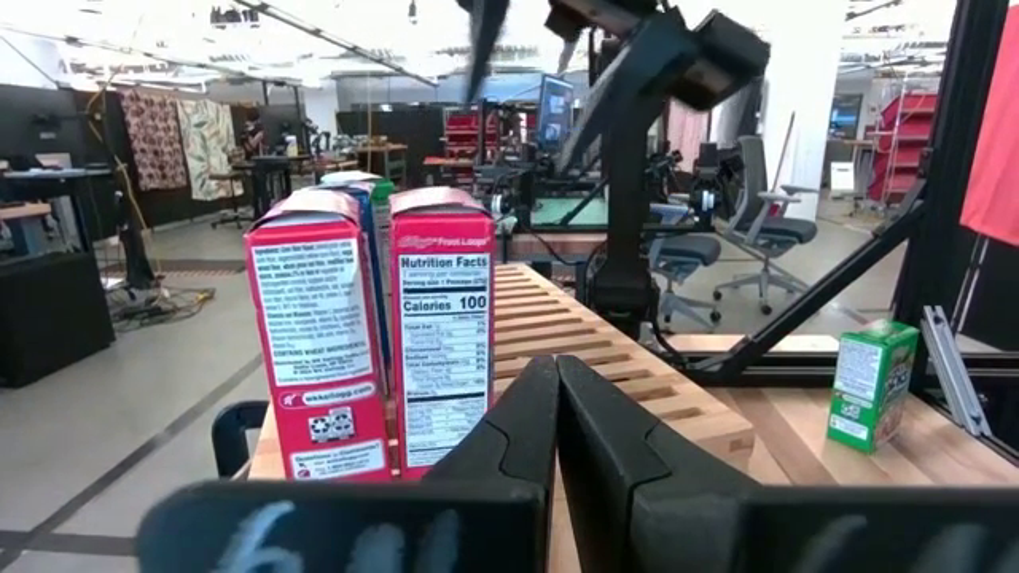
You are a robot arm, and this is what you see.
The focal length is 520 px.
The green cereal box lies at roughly 19.3 inches from the camera.
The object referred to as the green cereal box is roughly 5.2 inches long.
